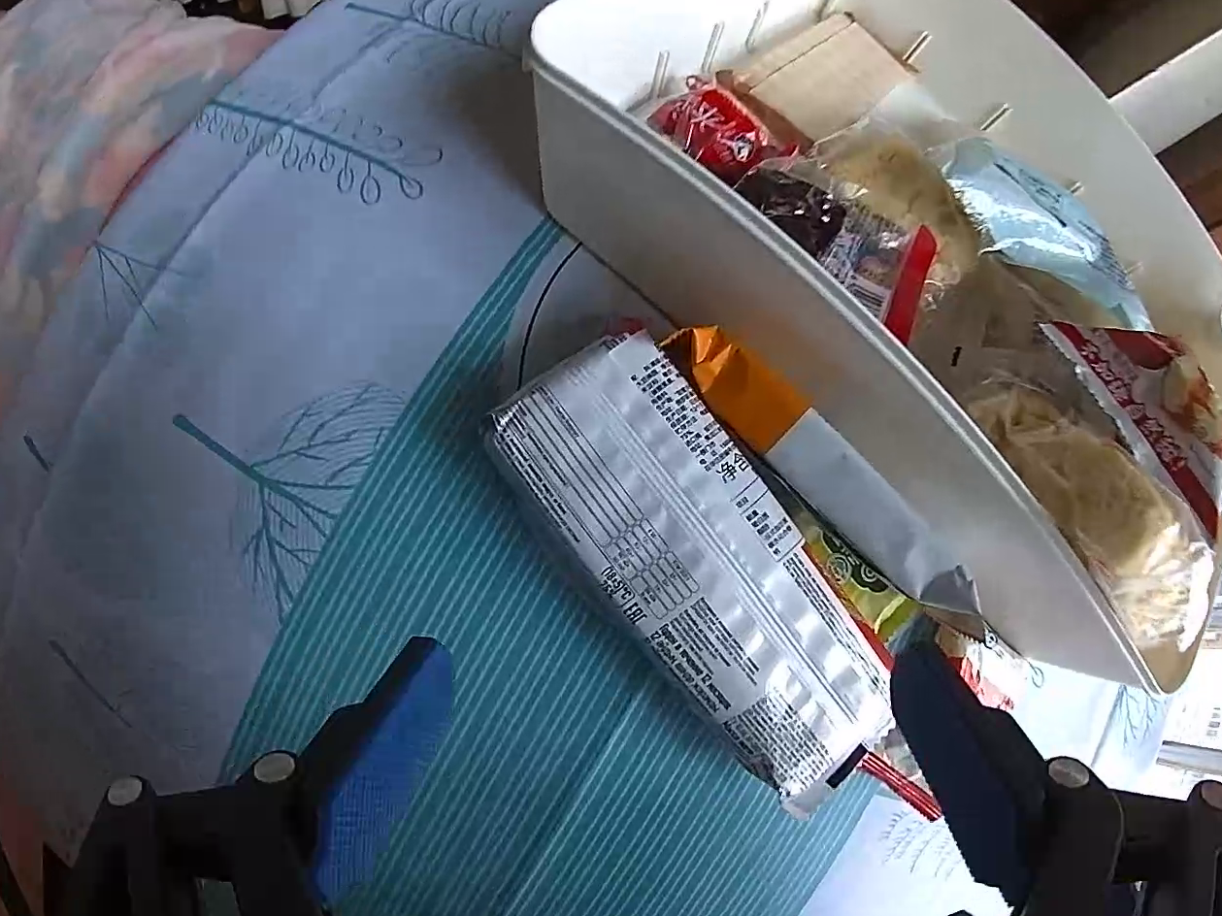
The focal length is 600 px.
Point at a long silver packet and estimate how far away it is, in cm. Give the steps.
Position in the image: (671, 546)
Edge pixels: (632, 627), (782, 508)
Apparent size = √((782 − 632)² + (627 − 508)²) = 191 px
Physical size ≈ 5.4 cm
Depth = focal length × physical size ÷ apparent size = 600 × 5.4 ÷ 191 = 17.0 cm
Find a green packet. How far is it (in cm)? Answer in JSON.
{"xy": [855, 585], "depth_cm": 18.1}
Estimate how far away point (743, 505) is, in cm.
16.7
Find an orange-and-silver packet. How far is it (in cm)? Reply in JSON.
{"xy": [768, 410], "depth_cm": 16.4}
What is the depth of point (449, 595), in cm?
18.6
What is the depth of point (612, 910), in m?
0.180
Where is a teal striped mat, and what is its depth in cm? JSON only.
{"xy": [477, 799], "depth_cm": 17.7}
